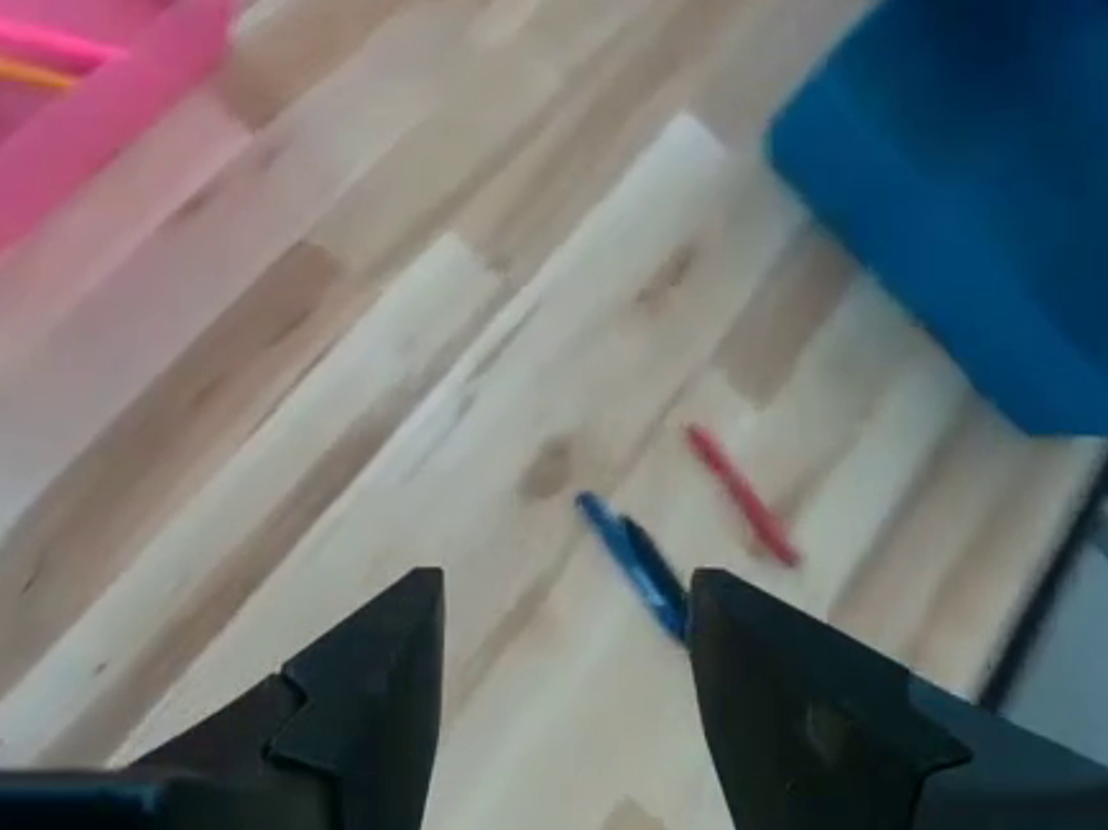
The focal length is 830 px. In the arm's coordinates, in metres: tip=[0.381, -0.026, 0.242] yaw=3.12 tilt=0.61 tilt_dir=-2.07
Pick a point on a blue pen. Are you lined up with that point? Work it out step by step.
Blue pen: at (629, 540)
Spot straight below the gripper: (351, 621)
Error right in the picture ~ 0.127 m
Error up in the picture ~ 0.037 m
Picture right, in the arm's axes = (cos(yaw), sin(yaw)) = (cos(3.12), sin(3.12)) = (-1.000, 0.022)
Picture up, in the arm's axes = (-sin(yaw), cos(yaw)) = (-0.022, -1.000)
Move = error right * picture right + error up * picture up = 0.127 * (-1.000, 0.022) + 0.037 * (-0.022, -1.000) = (-0.128, -0.034) m
Target = tip + move = (0.381, -0.026) + (-0.128, -0.034) = (0.253, -0.060) m
Length of the move = sqrt((-0.128)**2 + (-0.034)**2) = 0.132 m
Lined up (within 0.02 m)? 0.132 >= 0.02, so no
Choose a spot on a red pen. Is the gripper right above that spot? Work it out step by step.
Red pen: at (713, 455)
Spot straight below the gripper: (351, 621)
Error right in the picture ~ 0.174 m
Error up in the picture ~ 0.079 m
Picture right, in the arm's axes = (cos(yaw), sin(yaw)) = (cos(3.12), sin(3.12)) = (-1.000, 0.022)
Picture up, in the arm's axes = (-sin(yaw), cos(yaw)) = (-0.022, -1.000)
Move = error right * picture right + error up * picture up = 0.174 * (-1.000, 0.022) + 0.079 * (-0.022, -1.000) = (-0.176, -0.075) m
Target = tip + move = (0.381, -0.026) + (-0.176, -0.075) = (0.205, -0.101) m
Length of the move = sqrt((-0.176)**2 + (-0.075)**2) = 0.191 m
Lined up (within 0.02 m)? 0.191 >= 0.02, so no
